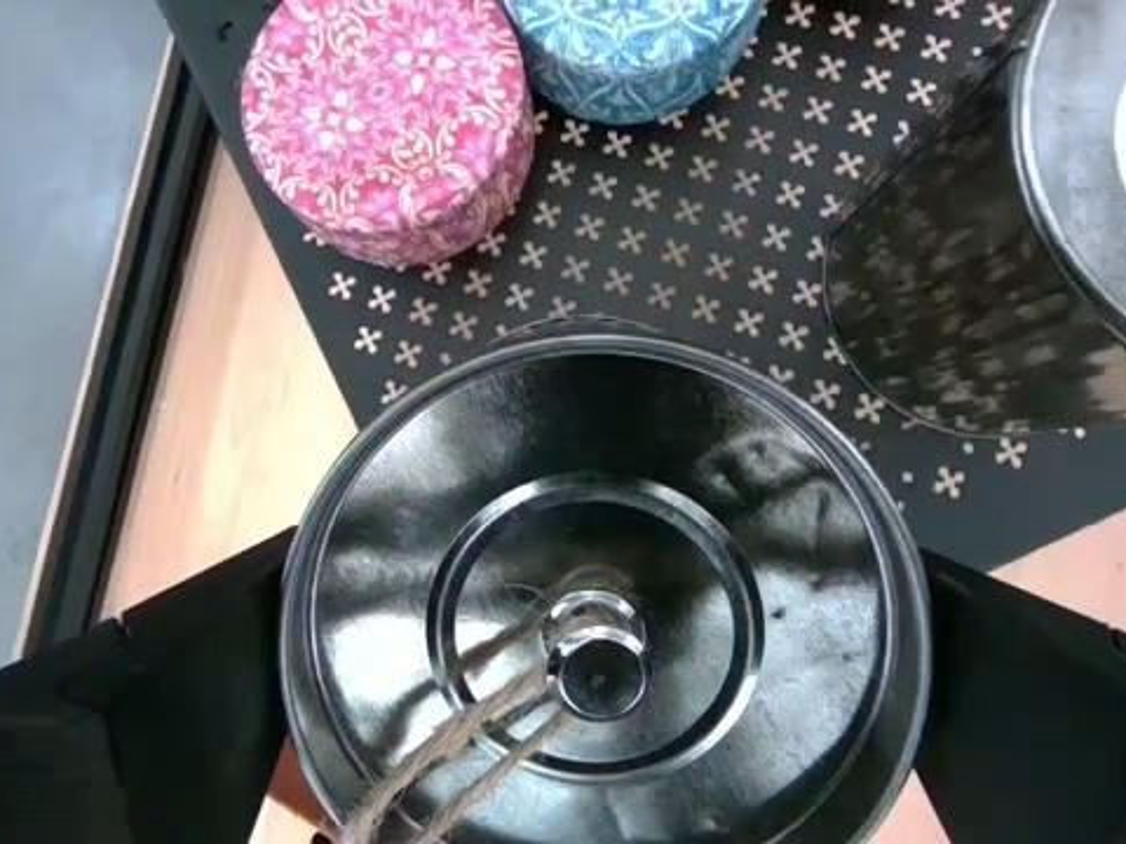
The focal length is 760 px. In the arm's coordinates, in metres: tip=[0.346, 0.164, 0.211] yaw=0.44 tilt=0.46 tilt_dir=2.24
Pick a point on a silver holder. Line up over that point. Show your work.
Silver holder: pixel (601, 622)
Going straight down, the gripper lands at: (581, 562)
Error right in the picture ~ 0.003 m
Error up in the picture ~ -0.005 m
Picture right, in the arm's axes = (cos(yaw), sin(yaw)) = (cos(0.44), sin(0.44)) = (0.905, 0.426)
Picture up, in the arm's axes = (-sin(yaw), cos(yaw)) = (-0.426, 0.905)
Move = error right * picture right + error up * picture up = 0.003 * (0.905, 0.426) + (-0.005) * (-0.426, 0.905) = (0.005, -0.003) m
New position = tip + move = (0.346, 0.164) + (0.005, -0.003) = (0.351, 0.161) m
Length of the move = sqrt(0.005**2 + (-0.003)**2) = 0.006 m
Lined up to begin with (within 0.02 m)? 0.006 < 0.02, so yes
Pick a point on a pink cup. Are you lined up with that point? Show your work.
Pink cup: pixel (388, 118)
Going straight down, the gripper lands at: (581, 562)
Error right in the picture ~ -0.040 m
Error up in the picture ~ 0.089 m
Picture right, in the arm's axes = (cos(yaw), sin(yaw)) = (cos(0.44), sin(0.44)) = (0.905, 0.426)
Picture up, in the arm's axes = (-sin(yaw), cos(yaw)) = (-0.426, 0.905)
Move = error right * picture right + error up * picture up = -0.040 * (0.905, 0.426) + 0.089 * (-0.426, 0.905) = (-0.074, 0.064) m
New position = tip + move = (0.346, 0.164) + (-0.074, 0.064) = (0.272, 0.228) m
Length of the move = sqrt((-0.074)**2 + 0.064**2) = 0.098 m
Lined up (within 0.02 m)? 0.098 >= 0.02, so no
